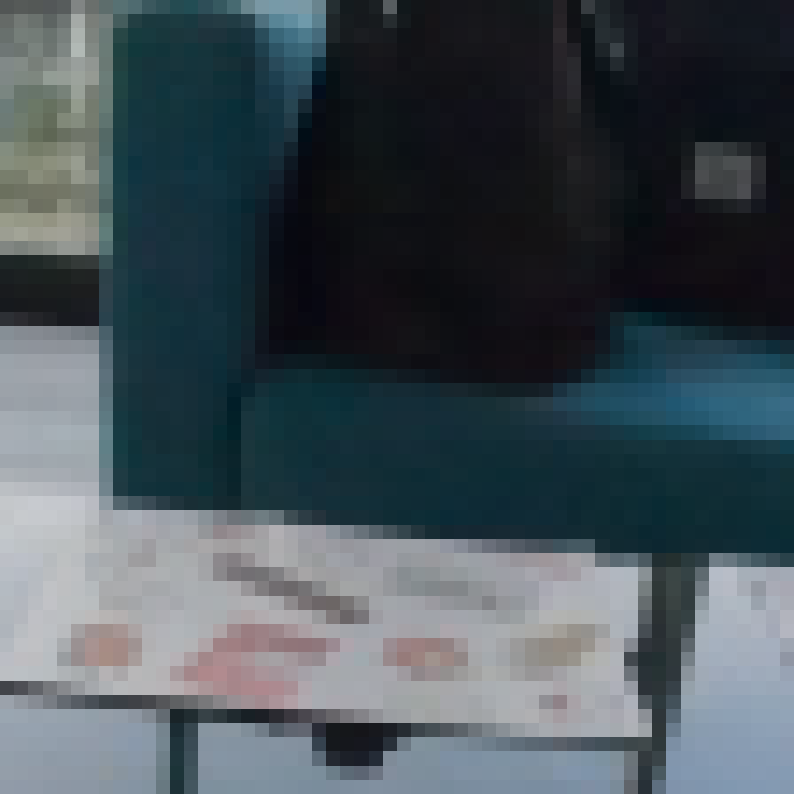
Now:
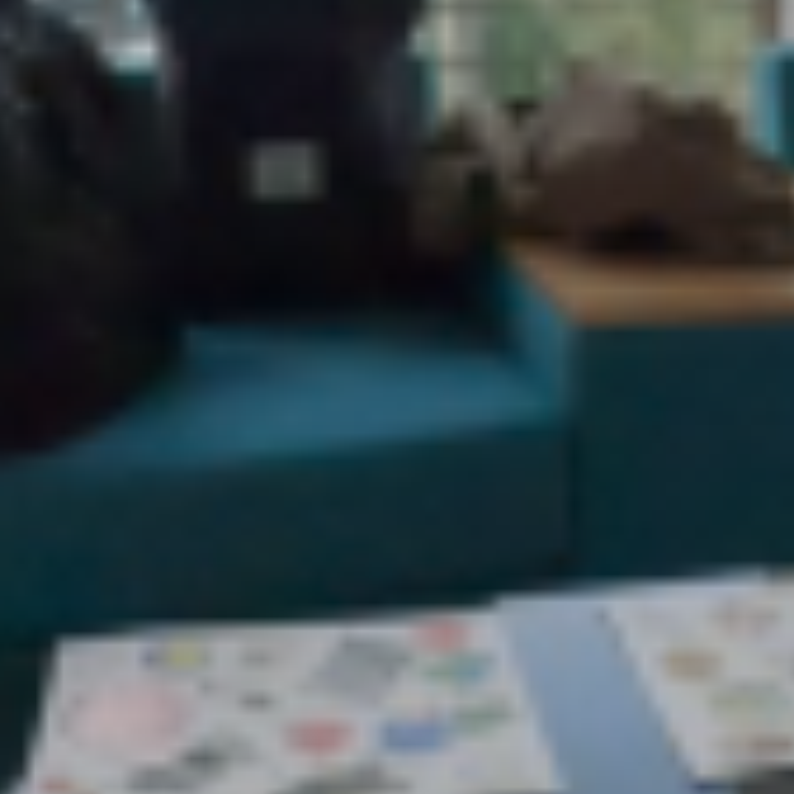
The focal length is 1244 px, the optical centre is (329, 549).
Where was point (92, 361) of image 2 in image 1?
[590, 307]
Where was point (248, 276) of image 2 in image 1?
[672, 269]
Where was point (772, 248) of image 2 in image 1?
out of view
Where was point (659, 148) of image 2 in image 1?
out of view
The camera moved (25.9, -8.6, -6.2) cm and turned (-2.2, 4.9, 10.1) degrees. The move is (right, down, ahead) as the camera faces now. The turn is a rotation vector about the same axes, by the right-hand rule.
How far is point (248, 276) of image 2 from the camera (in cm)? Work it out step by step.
Match in image 1: (672, 269)
Lens distortion: too large to triangulate
Depth ≈ 122.4 cm
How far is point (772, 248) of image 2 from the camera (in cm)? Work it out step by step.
Match in image 1: out of view, so can't triangulate
Depth ≈ 96.3 cm
